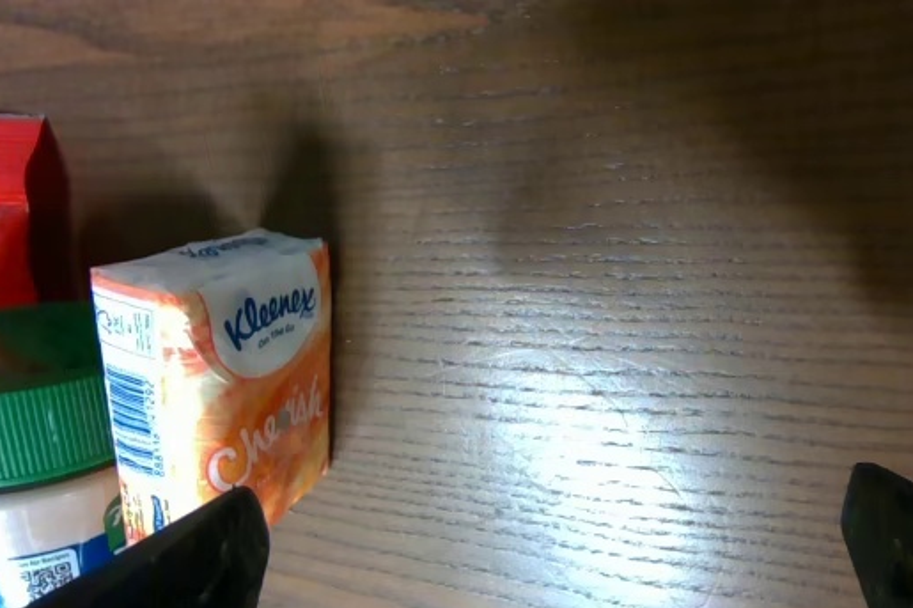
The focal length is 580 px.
> As seen from the camera, a string stretched from the green-lidded jar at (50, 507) to the gripper would run in which direction, right or left?
Right.
> Suppose someone nudged the green-lidded jar farther from the gripper. In the camera's view, would it shift right or left?
Left.
> In standard image coordinates, where y grows downward, which of the green-lidded jar or the barcode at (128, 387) has the larger y value?
The green-lidded jar.
> If the barcode were dragged vertically to the bottom of the photo, would the bottom-right quarter contain it?
No.
> Taking image rows numbered from the top, is the row of the barcode minus the row of the green-lidded jar negative or positive?
Negative.
